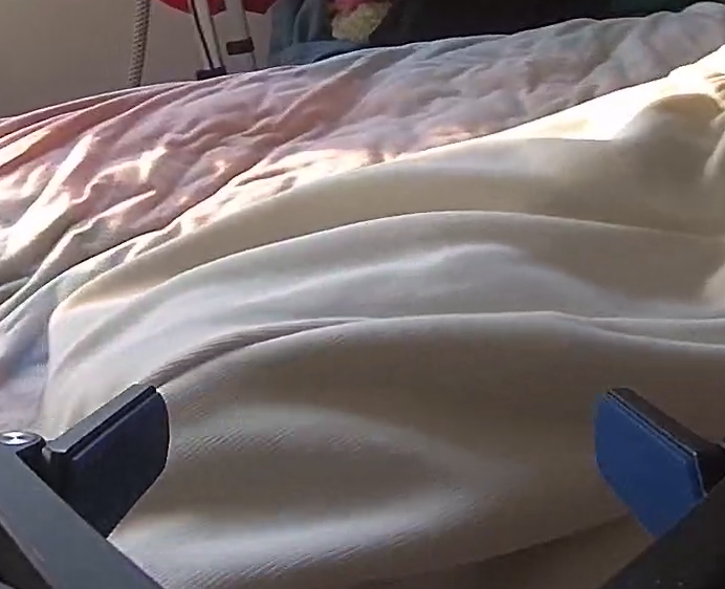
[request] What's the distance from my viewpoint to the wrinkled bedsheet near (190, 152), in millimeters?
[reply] ~594 mm
